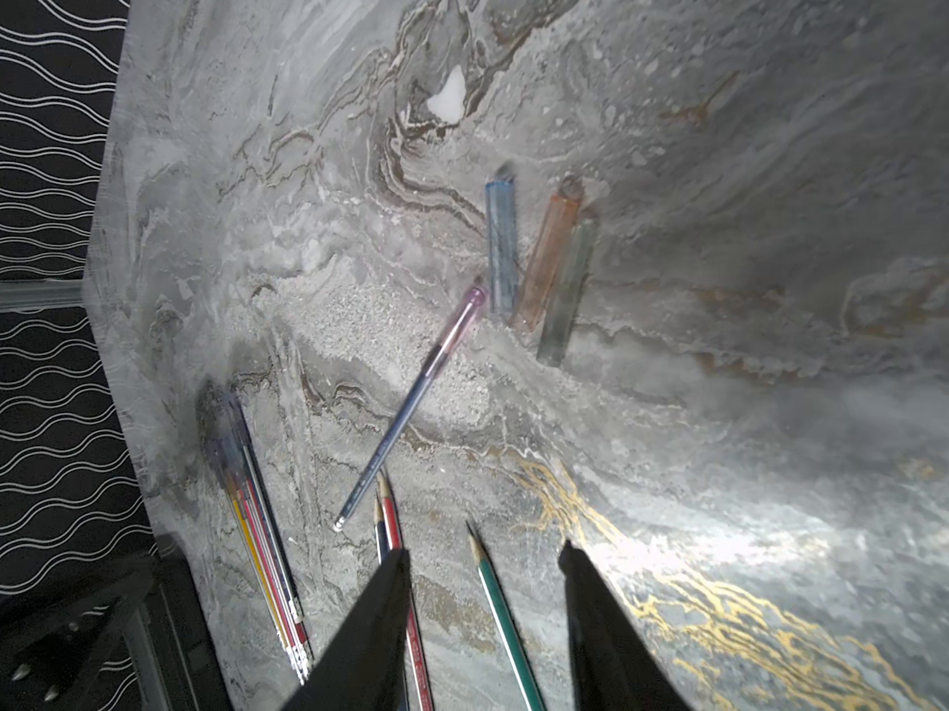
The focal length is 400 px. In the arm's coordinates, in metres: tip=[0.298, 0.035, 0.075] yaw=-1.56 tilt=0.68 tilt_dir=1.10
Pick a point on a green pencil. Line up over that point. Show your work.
Green pencil: at (494, 591)
Going straight down, the gripper lands at: (600, 465)
Error right in the image ≈ -0.048 m
Error up in the image ≈ -0.072 m
Image right, in the arm's axes = (cos(yaw), sin(yaw)) = (cos(-1.56), sin(-1.56)) = (0.011, -1.000)
Image up, in the arm's axes = (-sin(yaw), cos(yaw)) = (1.000, 0.011)
Move = error right * image right + error up * image up = -0.048 * (0.011, -1.000) + (-0.072) * (1.000, 0.011) = (-0.073, 0.047) m
New position = tip + move = (0.298, 0.035) + (-0.073, 0.047) = (0.225, 0.082) m
Length of the move = sqrt((-0.073)^2 + 0.047^2) = 0.087 m
Lined up before moving (within 0.02 m)? 0.087 >= 0.02, so no
